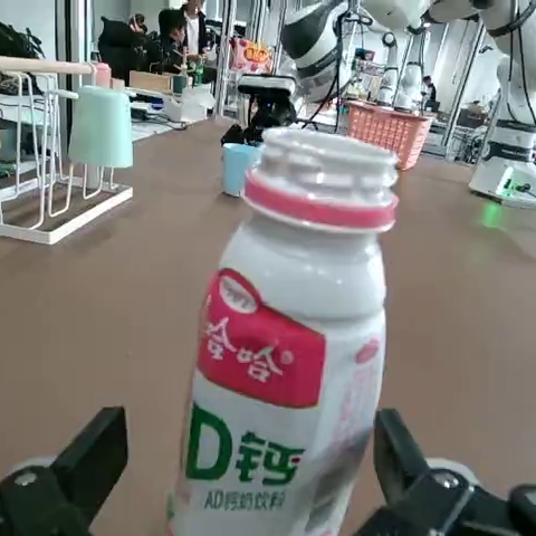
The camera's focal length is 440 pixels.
> How much must you move, and which ways, to put your fingers on the bottle located at (288,371)?
A: 0 inches to the right, 1 inch up, 2 inches back B: 0 inches to the right, 1 inch down, 2 inches back
A
